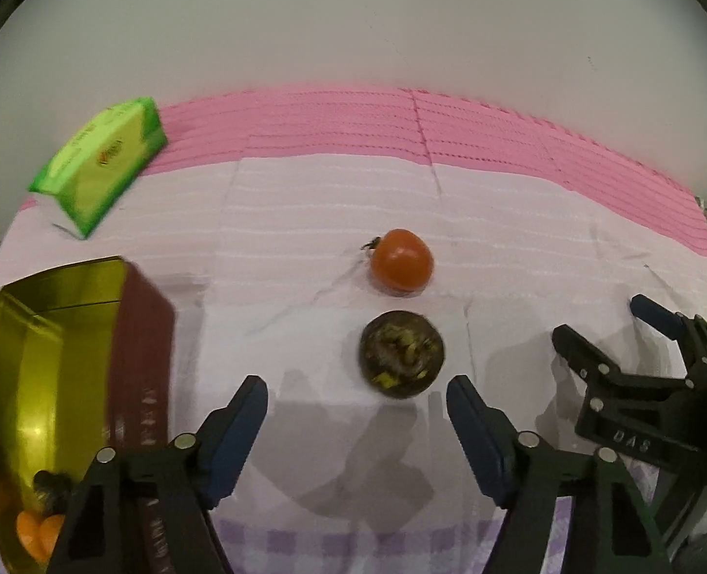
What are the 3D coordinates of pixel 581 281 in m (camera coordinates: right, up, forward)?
(0.173, 0.006, 0.180)

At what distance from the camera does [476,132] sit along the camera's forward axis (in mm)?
262

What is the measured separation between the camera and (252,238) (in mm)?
185

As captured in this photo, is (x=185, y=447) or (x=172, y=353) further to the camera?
(x=172, y=353)

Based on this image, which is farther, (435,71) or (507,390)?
(435,71)

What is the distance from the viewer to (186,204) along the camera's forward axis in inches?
7.91

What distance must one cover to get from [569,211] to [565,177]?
6.0 centimetres

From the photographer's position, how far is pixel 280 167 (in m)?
0.22

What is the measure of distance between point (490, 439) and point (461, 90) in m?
0.36

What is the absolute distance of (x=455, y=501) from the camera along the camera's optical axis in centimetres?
11.5

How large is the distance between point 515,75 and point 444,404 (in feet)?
1.20

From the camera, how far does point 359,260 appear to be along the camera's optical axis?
0.589 feet

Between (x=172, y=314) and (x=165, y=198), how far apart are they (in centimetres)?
11.6

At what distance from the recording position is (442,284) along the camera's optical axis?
17.5cm

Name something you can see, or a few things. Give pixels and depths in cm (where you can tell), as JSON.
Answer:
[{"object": "tin", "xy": [58, 360]}, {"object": "dark fruit", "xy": [402, 353], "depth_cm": 13.0}]

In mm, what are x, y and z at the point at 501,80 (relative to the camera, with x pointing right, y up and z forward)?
(175, 251, 264)

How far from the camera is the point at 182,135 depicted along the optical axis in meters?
0.25
